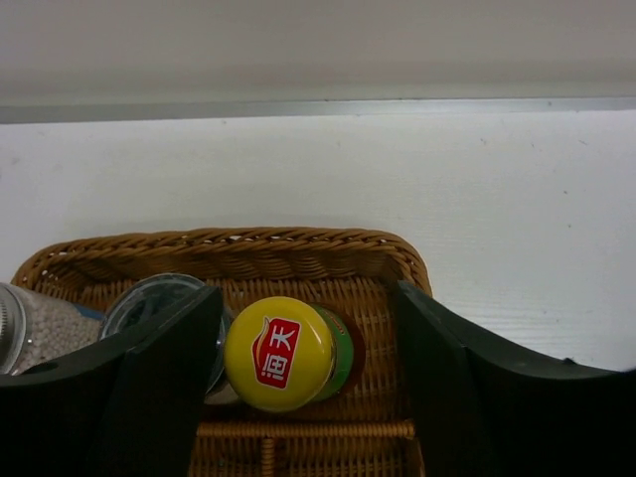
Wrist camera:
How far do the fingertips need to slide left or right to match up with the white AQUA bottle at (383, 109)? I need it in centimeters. No white AQUA bottle visible.
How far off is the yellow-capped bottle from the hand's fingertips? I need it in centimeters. 3.9 cm.
